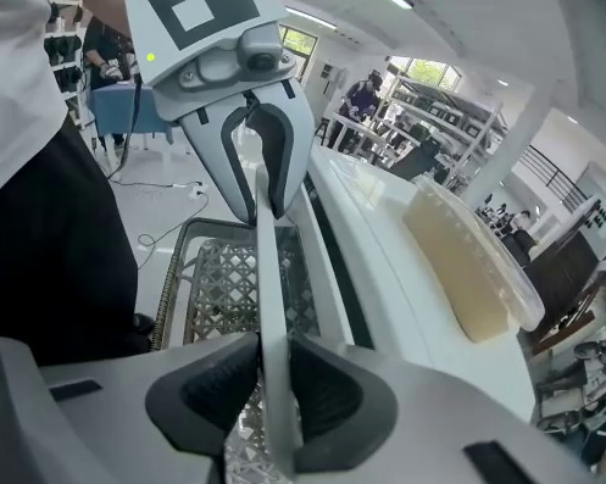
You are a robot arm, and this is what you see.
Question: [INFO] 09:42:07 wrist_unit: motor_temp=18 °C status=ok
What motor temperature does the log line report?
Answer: 18 °C

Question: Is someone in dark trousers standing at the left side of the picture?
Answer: Yes, a person in dark trousers is standing at the left.

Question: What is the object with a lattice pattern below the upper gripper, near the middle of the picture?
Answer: A basket

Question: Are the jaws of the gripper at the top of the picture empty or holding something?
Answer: They are holding the edge of a thin white panel.

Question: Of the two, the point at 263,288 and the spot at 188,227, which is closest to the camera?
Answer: point at 263,288

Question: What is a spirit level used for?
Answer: It is used to check whether a surface is level or upright.

